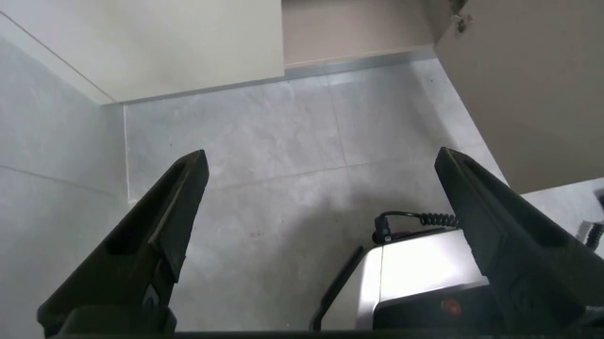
Work out how far the floor @ (283, 187) is from the camera's viewpoint. Measure in centimetres. Tell me briefly.
Approximately 79.3 centimeters.
I want the one farther from the camera, the spot at (372, 285) or the spot at (373, 49). Tell me briefly.
Looks like the spot at (373, 49).
the depth at the spot at (566, 104), in centimetres? Tell me briefly.
Close to 48.9 centimeters.
Which one's further back, the spot at (282, 285) or the spot at (57, 240)? Tell me briefly.
The spot at (282, 285), it's more distant.
The spot at (357, 143) is how far from the camera, in centimetres? Tell me briefly.
About 82.1 centimeters.
If I'm looking through this camera, how far away is the spot at (475, 146), in centimetres? Tell me briefly.
About 82.5 centimeters.
Report the point-to-point distance between the floor @ (283, 187) and the spot at (475, 146). Measure in centimetres. Tell me briefly.
53.2 centimeters or so.
